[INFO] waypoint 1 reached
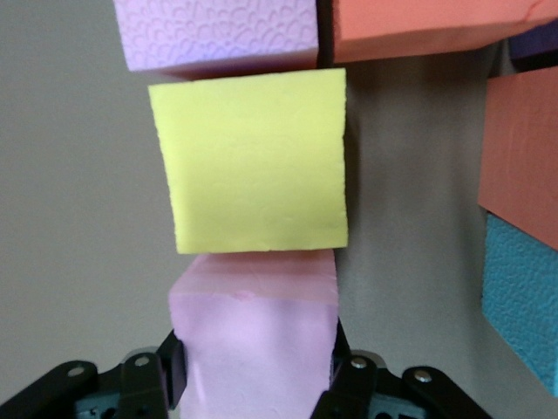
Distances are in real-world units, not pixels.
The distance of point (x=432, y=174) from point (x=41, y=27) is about 20.5 cm.
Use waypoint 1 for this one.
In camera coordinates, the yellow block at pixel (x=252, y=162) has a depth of 11.2 cm.
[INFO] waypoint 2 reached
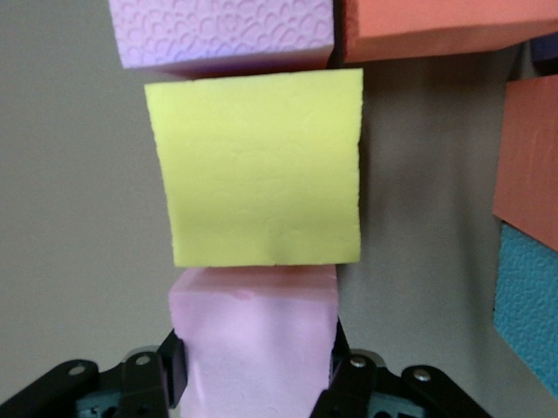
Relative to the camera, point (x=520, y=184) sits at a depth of 13.6 cm.
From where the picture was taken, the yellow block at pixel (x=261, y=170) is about 10.3 cm away.
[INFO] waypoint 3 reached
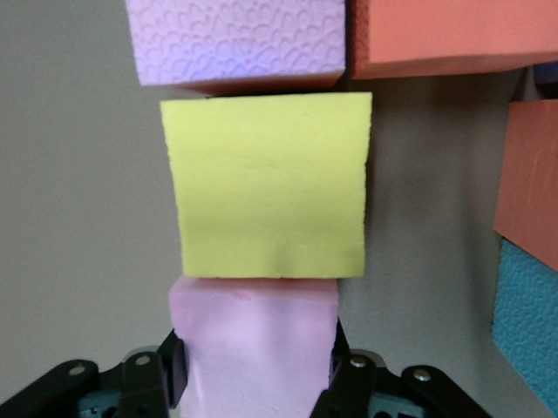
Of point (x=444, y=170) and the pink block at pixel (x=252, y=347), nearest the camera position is the pink block at pixel (x=252, y=347).
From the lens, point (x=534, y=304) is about 14.1 cm away.
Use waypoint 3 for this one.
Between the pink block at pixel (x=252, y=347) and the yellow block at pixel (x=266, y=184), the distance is 6.0 cm.
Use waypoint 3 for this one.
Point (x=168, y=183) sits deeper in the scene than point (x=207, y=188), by 6.6 cm.
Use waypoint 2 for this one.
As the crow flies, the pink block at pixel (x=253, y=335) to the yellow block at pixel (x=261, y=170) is 6.0 cm.
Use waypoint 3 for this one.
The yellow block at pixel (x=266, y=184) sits 10.6 cm from the camera.
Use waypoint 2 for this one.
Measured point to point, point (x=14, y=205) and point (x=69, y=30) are 9.9 cm apart.
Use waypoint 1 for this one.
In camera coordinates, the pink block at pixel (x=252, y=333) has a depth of 12.1 cm.
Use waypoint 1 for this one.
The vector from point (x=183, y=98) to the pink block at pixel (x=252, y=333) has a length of 8.3 cm.
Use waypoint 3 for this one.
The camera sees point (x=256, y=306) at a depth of 11.7 cm.
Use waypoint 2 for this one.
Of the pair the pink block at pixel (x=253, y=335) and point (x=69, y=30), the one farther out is point (x=69, y=30).
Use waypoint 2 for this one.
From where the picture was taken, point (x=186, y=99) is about 9.8 cm away.
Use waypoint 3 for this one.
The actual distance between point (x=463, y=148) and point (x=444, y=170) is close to 1.2 cm.
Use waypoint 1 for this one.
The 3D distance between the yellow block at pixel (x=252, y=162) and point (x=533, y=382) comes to 21.3 cm.
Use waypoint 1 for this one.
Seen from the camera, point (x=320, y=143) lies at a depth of 10.9 cm.
